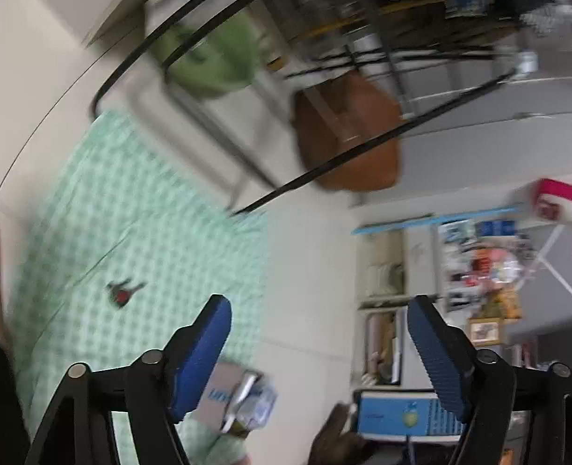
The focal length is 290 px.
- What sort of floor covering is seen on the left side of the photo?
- It is a pale green patterned mat or rug.
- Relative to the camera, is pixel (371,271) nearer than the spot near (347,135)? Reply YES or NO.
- NO
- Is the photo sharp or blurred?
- It is blurred, with streaks and smearing across much of the view.
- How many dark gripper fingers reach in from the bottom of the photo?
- Two
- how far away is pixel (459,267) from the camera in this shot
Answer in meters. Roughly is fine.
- around 1.4 m
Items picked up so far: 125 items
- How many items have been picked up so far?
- So far, 125 items have been picked up.
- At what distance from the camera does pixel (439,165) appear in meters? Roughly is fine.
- around 1.3 m
